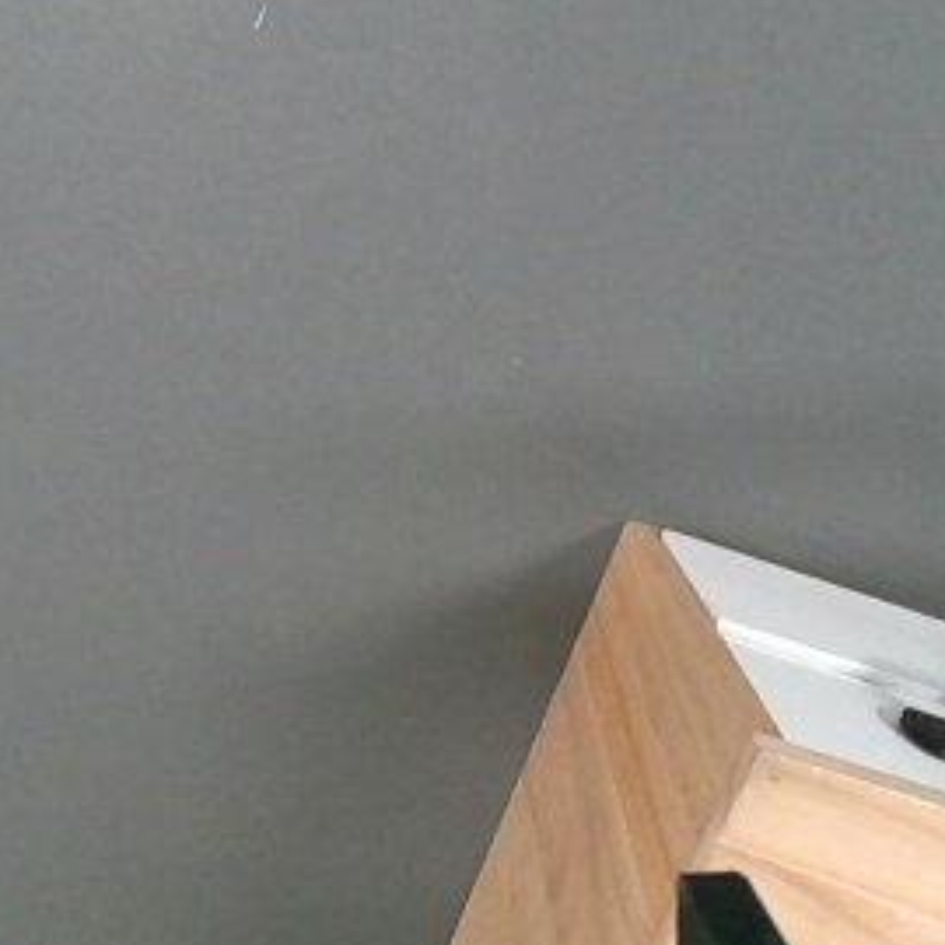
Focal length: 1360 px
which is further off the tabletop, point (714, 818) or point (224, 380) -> point (714, 818)
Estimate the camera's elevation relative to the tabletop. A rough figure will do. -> 55 centimeters
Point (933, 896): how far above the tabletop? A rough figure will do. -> 21 centimeters
